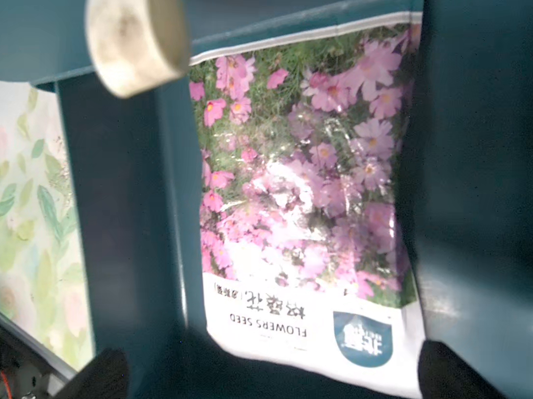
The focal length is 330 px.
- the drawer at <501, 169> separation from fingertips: 10.4 cm
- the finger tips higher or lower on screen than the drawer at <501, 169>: lower
